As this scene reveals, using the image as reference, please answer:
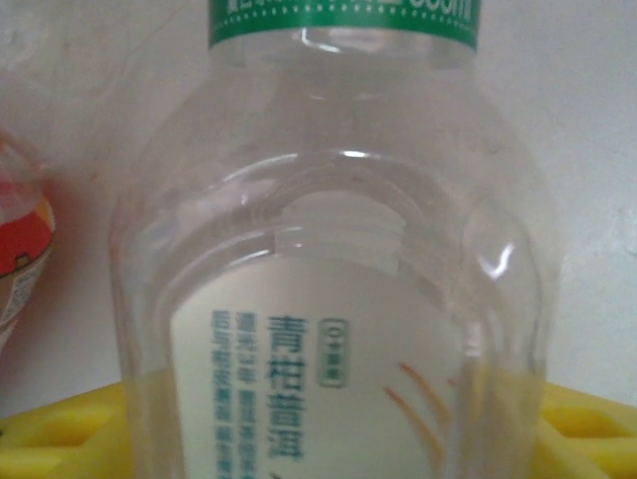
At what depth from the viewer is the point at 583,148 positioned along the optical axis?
8.9cm

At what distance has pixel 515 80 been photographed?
0.09 metres

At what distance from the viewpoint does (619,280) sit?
9.6 cm

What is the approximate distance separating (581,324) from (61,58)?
0.14 meters

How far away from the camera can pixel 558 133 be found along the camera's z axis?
0.292 ft

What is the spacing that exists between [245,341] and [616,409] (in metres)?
0.07

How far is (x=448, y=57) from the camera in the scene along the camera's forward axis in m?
0.09

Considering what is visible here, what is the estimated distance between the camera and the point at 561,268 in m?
0.10

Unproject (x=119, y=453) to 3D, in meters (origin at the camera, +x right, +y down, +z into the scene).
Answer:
(-0.031, 0.033, 0.061)

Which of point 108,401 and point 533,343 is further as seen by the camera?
point 533,343

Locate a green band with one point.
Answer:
(344,14)

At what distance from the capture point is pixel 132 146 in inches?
3.86

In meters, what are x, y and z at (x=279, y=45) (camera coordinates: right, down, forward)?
(-0.009, -0.043, 0.087)

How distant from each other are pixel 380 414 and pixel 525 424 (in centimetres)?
3.1

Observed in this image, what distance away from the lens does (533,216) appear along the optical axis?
0.307 ft

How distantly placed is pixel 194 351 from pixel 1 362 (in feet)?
0.35

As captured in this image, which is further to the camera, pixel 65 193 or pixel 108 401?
pixel 65 193
